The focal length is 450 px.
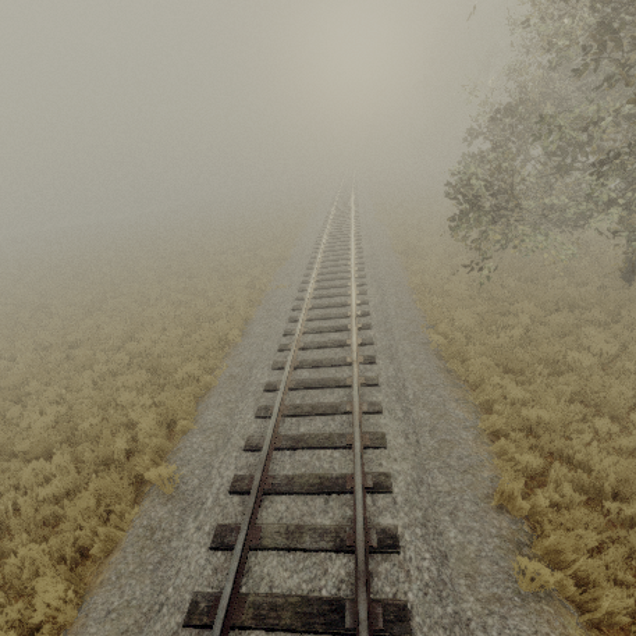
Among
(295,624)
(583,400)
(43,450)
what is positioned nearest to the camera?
(295,624)

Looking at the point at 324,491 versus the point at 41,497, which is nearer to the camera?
the point at 324,491

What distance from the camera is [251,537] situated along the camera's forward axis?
5710mm

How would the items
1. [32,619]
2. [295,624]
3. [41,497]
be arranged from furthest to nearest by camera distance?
1. [41,497]
2. [32,619]
3. [295,624]

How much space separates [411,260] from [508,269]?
4.03 metres

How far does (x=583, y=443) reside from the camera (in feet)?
26.3

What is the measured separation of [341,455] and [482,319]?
7915 millimetres

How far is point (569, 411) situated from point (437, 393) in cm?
236

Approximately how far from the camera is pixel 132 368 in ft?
41.2

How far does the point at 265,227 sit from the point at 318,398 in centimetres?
2707

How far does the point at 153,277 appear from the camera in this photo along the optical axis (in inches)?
908

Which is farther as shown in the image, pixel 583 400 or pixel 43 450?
pixel 583 400

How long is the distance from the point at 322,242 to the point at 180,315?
31.6ft

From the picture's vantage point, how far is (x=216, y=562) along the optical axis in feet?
17.8

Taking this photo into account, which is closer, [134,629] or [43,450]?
[134,629]

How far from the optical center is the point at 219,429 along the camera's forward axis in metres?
8.71

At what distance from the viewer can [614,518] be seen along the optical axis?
21.4 feet

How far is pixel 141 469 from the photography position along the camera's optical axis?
25.0 ft

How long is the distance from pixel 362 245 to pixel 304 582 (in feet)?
64.0

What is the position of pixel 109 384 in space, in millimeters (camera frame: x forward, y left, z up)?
(11277, 5591, -1786)

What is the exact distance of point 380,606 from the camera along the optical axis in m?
4.72

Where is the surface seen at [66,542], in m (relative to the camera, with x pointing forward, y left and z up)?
(6.37, 3.97, -3.53)
